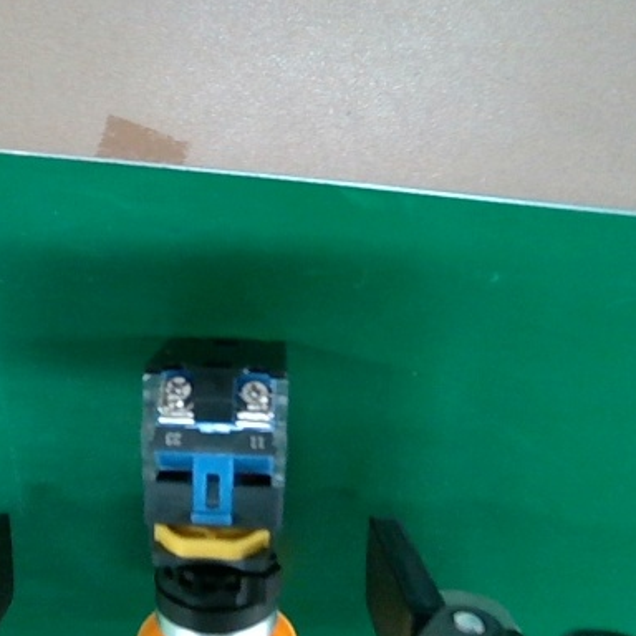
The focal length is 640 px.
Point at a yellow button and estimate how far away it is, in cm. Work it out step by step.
Position in the image: (212, 540)
Edges: (154, 541), (269, 547)
Size in pixels = √((269 − 154)² + (547 − 541)²) = 115 px
Physical size ≈ 2.5 cm
Depth = focal length × physical size ÷ size in pixels = 640 × 2.5 ÷ 115 = 13.9 cm
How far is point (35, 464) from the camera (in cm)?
16.4
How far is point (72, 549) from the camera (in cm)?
16.7
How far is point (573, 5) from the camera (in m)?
0.204
